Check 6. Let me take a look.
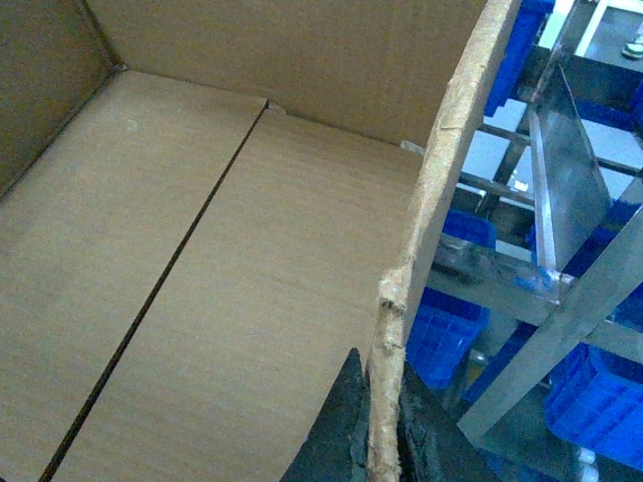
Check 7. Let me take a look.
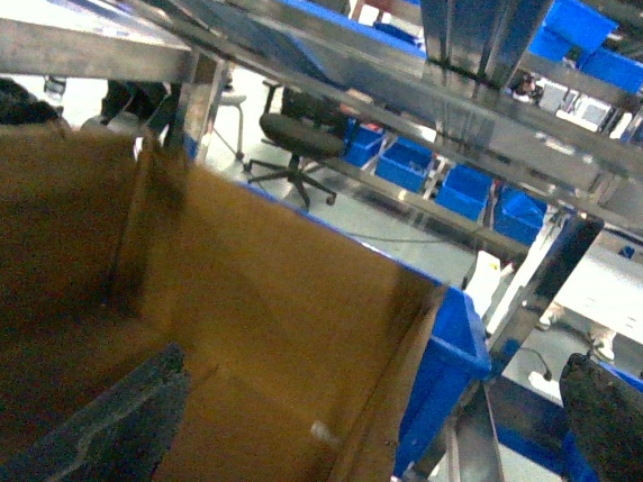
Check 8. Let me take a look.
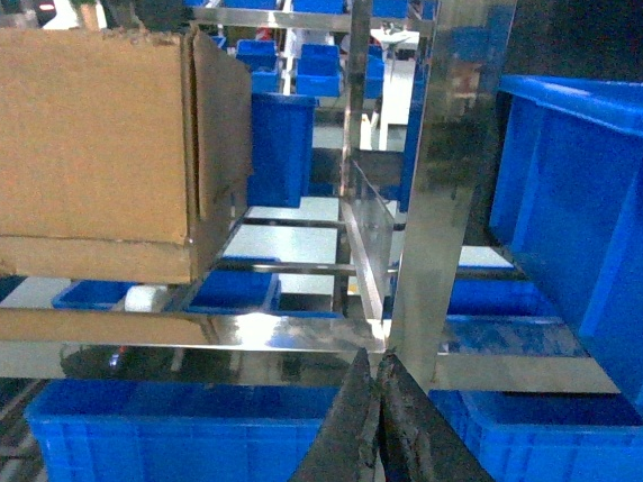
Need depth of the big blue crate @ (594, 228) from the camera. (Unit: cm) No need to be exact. 31 centimeters, roughly.
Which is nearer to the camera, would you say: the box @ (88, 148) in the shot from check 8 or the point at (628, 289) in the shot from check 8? The closer one is the point at (628, 289) in the shot from check 8.
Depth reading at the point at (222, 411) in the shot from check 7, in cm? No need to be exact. The point at (222, 411) in the shot from check 7 sits about 41 centimeters away.
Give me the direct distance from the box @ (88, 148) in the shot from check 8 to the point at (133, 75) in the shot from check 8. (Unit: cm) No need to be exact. The distance is about 7 centimeters.
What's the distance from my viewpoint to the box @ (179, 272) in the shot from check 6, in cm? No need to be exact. It's 29 centimeters away.
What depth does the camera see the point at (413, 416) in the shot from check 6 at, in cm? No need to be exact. Looks like 7 centimeters.
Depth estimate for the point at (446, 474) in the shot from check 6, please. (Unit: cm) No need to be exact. Roughly 6 centimeters from the viewpoint.
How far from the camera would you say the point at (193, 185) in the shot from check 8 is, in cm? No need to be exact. Looks like 37 centimeters.
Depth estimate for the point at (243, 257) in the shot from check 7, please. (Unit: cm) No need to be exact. Looks like 44 centimeters.
